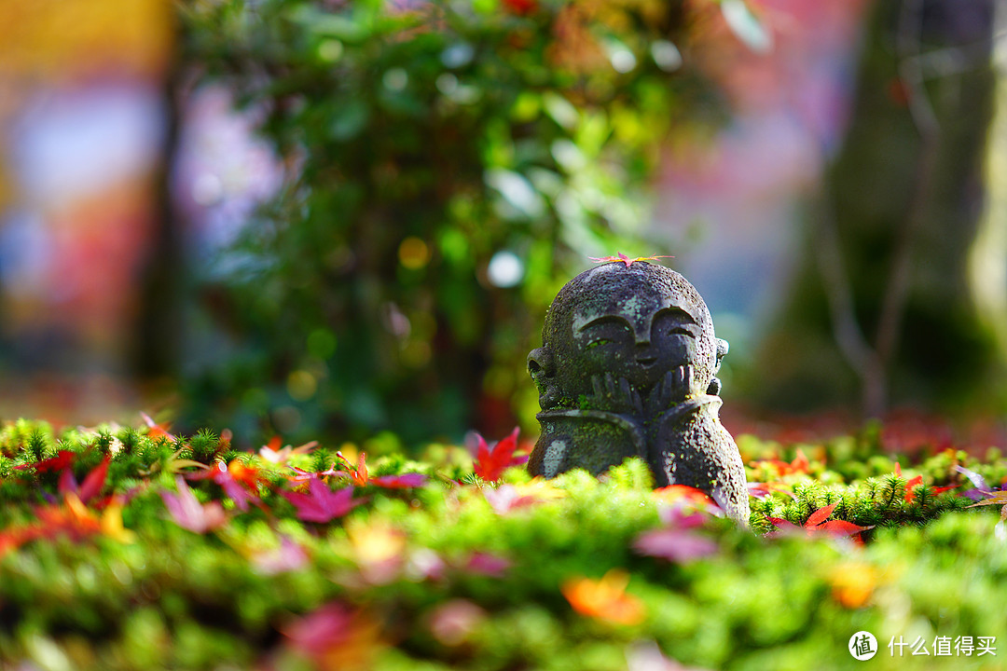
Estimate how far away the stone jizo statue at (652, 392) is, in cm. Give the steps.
Edge pixels: (580, 273), (746, 523)
Actual size ≈ 18.9 cm
Size in the image = √((746 - 580)² + (523 - 273)²) = 300 px
Focal length ≈ 2330 px
Distance = focal length × actual size / size in the image = 2330 × 18.9 / 300 = 146.8 cm
